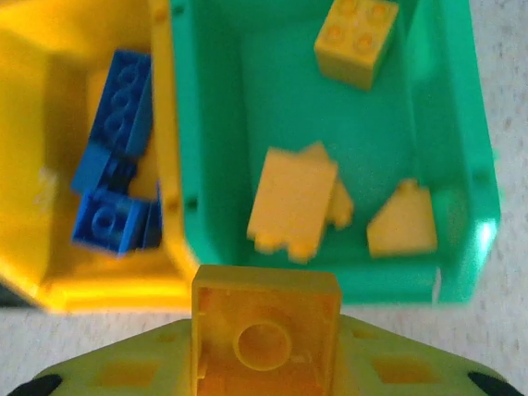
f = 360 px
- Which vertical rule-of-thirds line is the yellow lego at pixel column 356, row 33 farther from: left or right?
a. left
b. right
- a
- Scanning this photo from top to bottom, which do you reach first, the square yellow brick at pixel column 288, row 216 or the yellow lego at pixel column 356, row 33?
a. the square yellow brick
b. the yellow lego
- b
